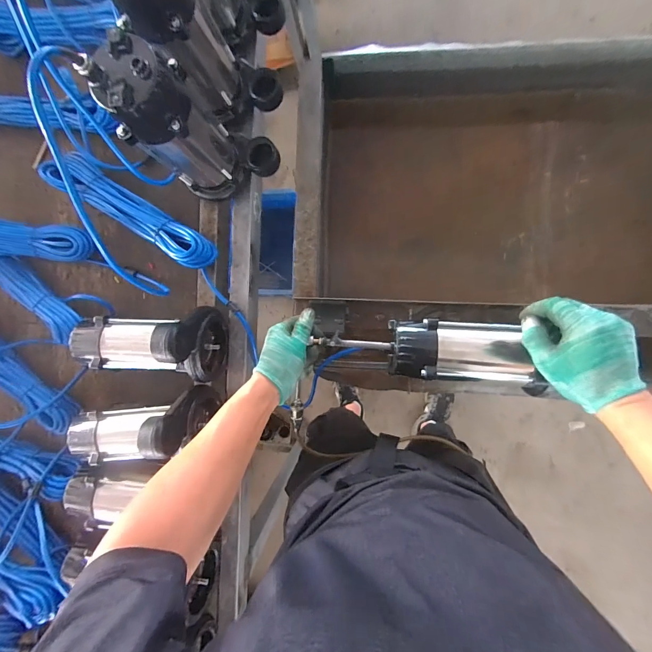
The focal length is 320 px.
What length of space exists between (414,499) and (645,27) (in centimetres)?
195.3

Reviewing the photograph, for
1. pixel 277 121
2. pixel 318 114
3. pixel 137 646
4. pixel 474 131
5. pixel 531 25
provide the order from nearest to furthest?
1. pixel 137 646
2. pixel 318 114
3. pixel 474 131
4. pixel 277 121
5. pixel 531 25

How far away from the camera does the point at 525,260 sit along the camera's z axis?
2.289 ft

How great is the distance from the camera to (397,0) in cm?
126.8

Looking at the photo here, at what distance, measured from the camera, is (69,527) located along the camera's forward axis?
595 millimetres

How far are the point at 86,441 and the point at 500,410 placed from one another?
4.256ft

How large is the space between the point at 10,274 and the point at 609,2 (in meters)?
2.124

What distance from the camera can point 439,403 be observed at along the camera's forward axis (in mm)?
1221

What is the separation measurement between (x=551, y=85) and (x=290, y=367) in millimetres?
747

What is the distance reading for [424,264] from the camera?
2.561 ft

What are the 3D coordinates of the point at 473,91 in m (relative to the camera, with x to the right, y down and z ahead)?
(0.308, -0.490, 0.670)

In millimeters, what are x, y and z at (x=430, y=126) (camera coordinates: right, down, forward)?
(235, -448, 720)

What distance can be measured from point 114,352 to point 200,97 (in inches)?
16.35

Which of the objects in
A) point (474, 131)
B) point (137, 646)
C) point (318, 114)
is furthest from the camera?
point (474, 131)

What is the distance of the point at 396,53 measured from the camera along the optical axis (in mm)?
566

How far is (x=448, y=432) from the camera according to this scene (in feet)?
2.639

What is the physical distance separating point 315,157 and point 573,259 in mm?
574

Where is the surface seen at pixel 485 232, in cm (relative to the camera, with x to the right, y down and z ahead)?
(35.8, -21.0, 71.9)

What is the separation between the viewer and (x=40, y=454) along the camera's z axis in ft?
1.963

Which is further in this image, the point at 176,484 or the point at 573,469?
the point at 573,469

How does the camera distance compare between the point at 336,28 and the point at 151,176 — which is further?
the point at 336,28

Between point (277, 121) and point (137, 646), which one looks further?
point (277, 121)

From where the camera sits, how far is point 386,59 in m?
0.574
